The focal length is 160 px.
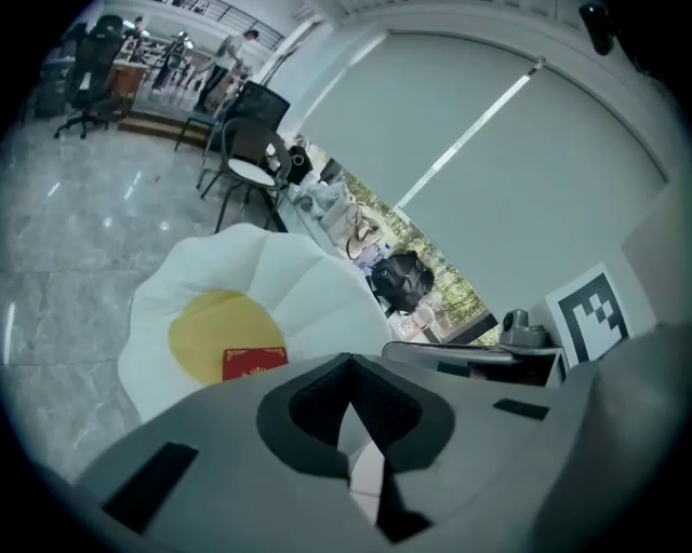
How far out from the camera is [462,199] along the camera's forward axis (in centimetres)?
71.9

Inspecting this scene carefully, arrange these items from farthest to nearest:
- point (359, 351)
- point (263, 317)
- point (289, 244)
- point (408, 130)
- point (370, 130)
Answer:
point (370, 130) > point (408, 130) > point (289, 244) > point (263, 317) > point (359, 351)

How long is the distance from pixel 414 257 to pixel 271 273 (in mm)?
792

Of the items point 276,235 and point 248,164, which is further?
point 248,164

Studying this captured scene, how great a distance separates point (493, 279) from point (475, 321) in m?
0.252

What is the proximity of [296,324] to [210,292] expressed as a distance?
325 mm

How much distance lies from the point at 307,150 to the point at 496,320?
2079 mm

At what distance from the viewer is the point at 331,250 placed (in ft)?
3.117

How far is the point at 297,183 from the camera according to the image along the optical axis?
48.56 inches

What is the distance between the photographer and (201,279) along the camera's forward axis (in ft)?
1.447

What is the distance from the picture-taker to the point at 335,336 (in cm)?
49.7

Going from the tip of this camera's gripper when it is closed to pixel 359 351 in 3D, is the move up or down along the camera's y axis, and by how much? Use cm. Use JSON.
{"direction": "down", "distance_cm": 17.9}

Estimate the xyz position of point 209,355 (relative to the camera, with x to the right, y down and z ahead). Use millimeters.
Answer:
(-385, 228, 344)

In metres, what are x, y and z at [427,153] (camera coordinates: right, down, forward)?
(0.474, -0.721, 0.797)

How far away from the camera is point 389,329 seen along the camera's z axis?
0.519 metres

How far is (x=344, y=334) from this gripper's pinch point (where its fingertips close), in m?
0.411

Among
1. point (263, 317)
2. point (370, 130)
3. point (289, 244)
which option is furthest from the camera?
point (370, 130)

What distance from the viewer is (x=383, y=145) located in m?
0.954

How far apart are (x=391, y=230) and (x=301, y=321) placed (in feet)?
2.998

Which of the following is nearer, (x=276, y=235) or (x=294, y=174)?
(x=276, y=235)

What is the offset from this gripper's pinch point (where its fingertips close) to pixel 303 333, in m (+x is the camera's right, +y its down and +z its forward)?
(-0.165, 0.154, 0.430)

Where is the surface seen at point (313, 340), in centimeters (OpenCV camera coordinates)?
(-11.6, 22.1, 50.9)

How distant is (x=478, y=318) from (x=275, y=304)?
100.3 cm

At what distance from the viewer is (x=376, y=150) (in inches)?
38.77

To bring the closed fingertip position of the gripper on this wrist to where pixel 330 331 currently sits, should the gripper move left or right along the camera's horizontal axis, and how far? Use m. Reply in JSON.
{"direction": "left", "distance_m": 0.067}

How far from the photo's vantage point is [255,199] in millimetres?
1394

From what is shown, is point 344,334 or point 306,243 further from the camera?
point 306,243
